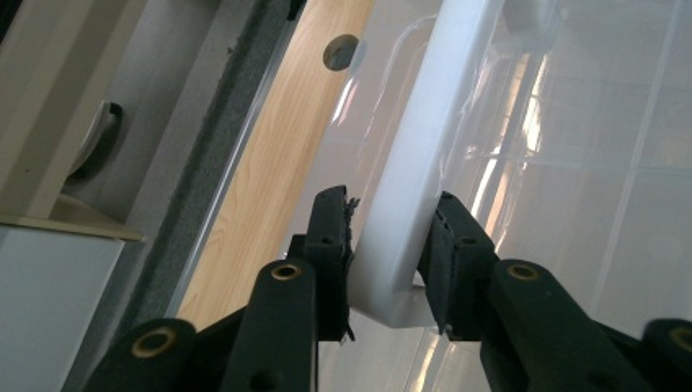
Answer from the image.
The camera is 300 mm above the table.
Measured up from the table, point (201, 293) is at 0 mm.
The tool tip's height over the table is 200 mm.
